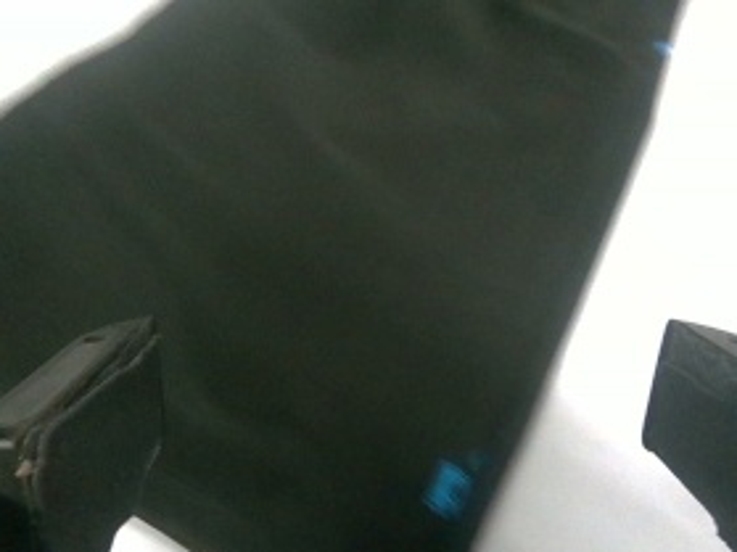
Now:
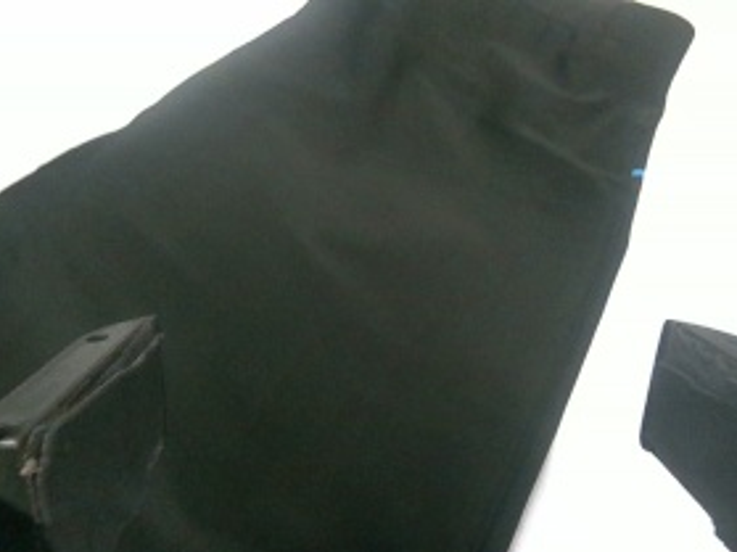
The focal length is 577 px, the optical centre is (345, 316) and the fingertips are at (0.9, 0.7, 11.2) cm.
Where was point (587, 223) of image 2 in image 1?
[608, 100]
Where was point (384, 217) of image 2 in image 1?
[394, 108]
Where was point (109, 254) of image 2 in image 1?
[122, 159]
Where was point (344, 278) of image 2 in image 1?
[356, 171]
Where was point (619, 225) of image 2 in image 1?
[642, 101]
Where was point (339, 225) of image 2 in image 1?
[349, 119]
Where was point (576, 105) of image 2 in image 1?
out of view
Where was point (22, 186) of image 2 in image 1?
[35, 101]
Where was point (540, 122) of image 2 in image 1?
[556, 1]
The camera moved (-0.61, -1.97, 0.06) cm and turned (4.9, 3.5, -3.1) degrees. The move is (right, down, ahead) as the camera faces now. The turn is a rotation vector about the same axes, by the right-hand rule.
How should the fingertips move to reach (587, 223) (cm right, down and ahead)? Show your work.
Match in image 1: (608, 100)
Lens distortion: small
Without the rotation = (608, 100) rotated by (-4.9, -3.5, 3.1) degrees = (570, 172)
Shift in y = 172 - 223 = -51 px
Pixels from centre = 172 - 316 = -144 px
Depth = (focal length · move down - pixels from centre · move ahead) / shift = (577 · (-1.97) - (-144) · 0.06) / (-51) = (-1136.69 - (-8.64)) / (-51) = -1128.05 / (-51) = 22.1 cm
Right of the camera = (x - centre x) · depth / focal length = (587 - 345) · 22.1 / 577 = 9.3 cm
Down from the camera = (y - centre y) · depth / focal length = (223 - 316) · 22.1 / 577 = -3.6 cm
From the fingertips = (right, down, depth) - fingertips = (9.3, -3.6, 22.1) - (0.9, 0.7, 11.2) = (8.4, -4.3, 10.9) cm
Is that point where the fingertips would close? no
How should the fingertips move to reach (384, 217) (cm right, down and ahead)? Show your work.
Match in image 1: (394, 108)
Lens distortion: small
Without the rotation = (394, 108) rotated by (-4.9, -3.5, 3.1) degrees = (367, 165)
Shift in y = 165 - 217 = -52 px
Pixels from centre = 165 - 316 = -151 px
Depth = (focal length · move down - pixels from centre · move ahead) / shift = (577 · (-1.97) - (-151) · 0.06) / (-52) = (-1136.69 - (-9.06)) / (-52) = -1127.63 / (-52) = 21.7 cm
Right of the camera = (x - centre x) · depth / focal length = (384 - 345) · 21.7 / 577 = 1.5 cm
Down from the camera = (y - centre y) · depth / focal length = (217 - 316) · 21.7 / 577 = -3.7 cm
From the fingertips = (right, down, depth) - fingertips = (1.5, -3.7, 21.7) - (0.9, 0.7, 11.2) = (0.6, -4.4, 10.5) cm
Is that point where the fingertips would close? no
